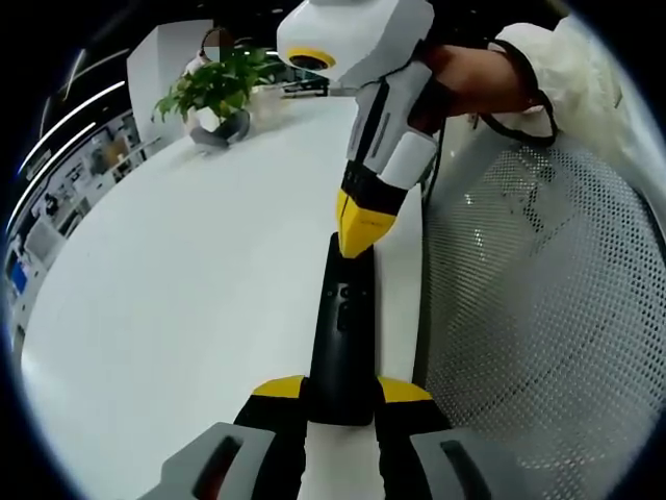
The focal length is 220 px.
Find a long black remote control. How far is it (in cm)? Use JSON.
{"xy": [340, 385], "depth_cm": 11.1}
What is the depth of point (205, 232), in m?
0.22
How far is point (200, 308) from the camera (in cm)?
15.6
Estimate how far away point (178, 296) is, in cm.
16.3
